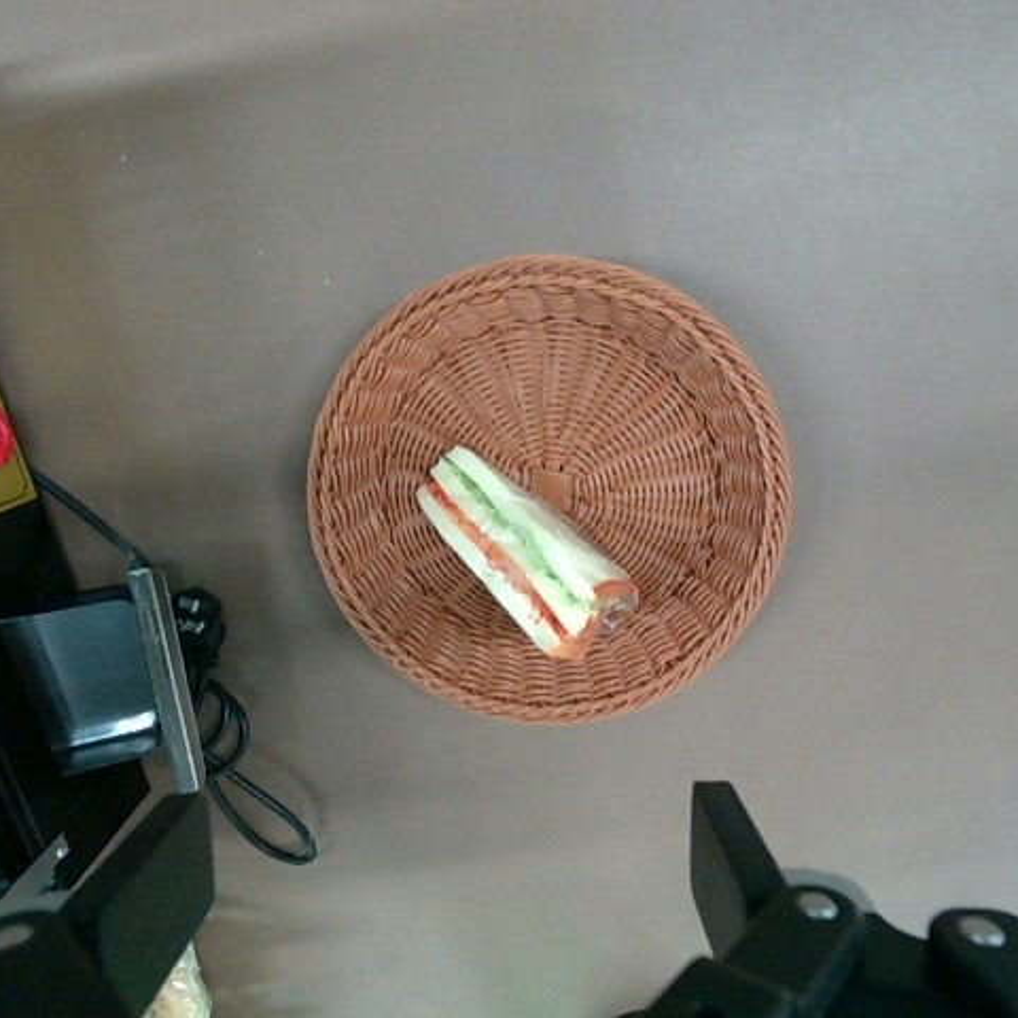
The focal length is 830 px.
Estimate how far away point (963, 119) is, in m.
0.486
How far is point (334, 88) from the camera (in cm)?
48.2
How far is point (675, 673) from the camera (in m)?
0.529
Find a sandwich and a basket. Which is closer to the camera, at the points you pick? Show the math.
Sandwich: pixel (552, 582), depth ~ 45.3 cm
Basket: pixel (571, 370), depth ~ 51.5 cm
Compare the depths: 45.3 < 51.5
Closer to the camera: sandwich
